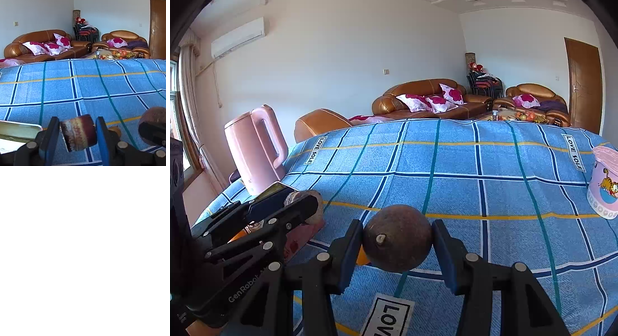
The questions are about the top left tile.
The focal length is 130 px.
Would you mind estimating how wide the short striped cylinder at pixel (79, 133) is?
29 millimeters
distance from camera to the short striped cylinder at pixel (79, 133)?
108 millimeters
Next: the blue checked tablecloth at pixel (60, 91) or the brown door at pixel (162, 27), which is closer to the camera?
the blue checked tablecloth
